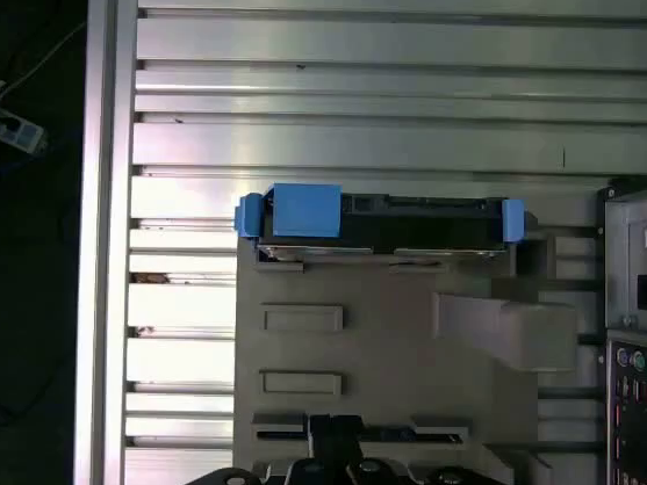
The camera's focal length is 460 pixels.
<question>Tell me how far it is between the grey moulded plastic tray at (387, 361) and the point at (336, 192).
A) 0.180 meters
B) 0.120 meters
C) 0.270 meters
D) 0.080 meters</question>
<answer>A) 0.180 meters</answer>
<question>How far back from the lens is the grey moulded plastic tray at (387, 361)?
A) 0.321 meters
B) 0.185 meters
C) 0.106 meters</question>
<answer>A) 0.321 meters</answer>
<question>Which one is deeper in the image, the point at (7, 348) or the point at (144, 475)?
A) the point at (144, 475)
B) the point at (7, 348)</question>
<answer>B) the point at (7, 348)</answer>
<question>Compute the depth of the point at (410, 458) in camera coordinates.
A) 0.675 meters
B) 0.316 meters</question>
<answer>B) 0.316 meters</answer>
